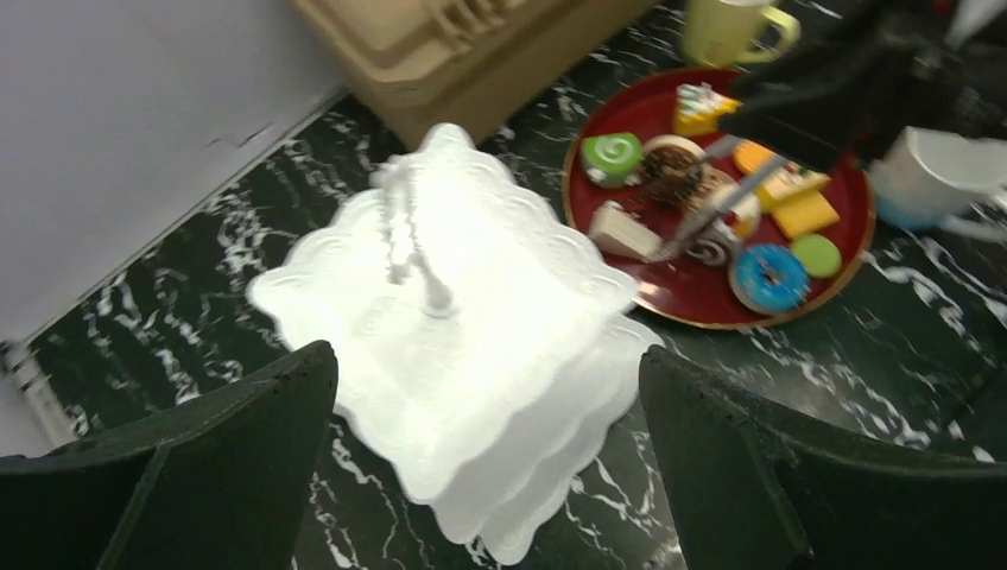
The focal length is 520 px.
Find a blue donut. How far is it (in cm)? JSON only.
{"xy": [771, 279], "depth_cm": 48.4}
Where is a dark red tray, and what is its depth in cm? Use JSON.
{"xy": [686, 293], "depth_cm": 51.0}
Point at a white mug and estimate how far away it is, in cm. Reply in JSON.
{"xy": [942, 171], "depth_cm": 45.2}
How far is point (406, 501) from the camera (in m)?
0.477
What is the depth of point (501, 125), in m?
0.606
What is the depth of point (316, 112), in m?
0.646
